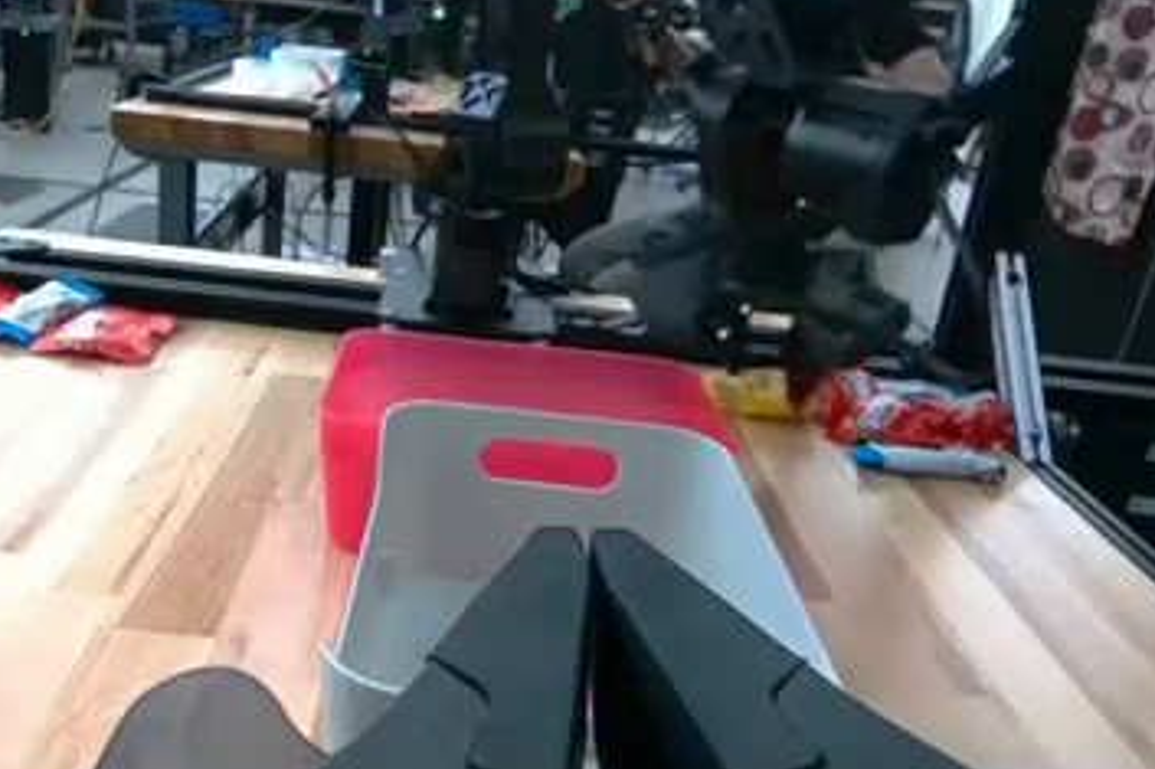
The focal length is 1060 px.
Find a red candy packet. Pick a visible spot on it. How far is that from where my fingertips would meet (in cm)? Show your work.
Where the fingertips would meet: at (595, 583), depth ≈ 11.0 cm
Red candy packet: at (116, 335), depth ≈ 67.8 cm
Forward = object depth - fingertip depth = 67.8 - 11.0 = 56.8 cm
Right of the fingertips ≈ -25.4 cm
Down from the fingertips ≈ -5.9 cm
Total distance = √(forward² + right² + down²) = √(56.8² + (-25.4)² + (-5.9)²) = 62.5 cm
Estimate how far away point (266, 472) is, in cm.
54.1
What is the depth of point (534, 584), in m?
0.09
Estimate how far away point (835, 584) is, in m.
0.50
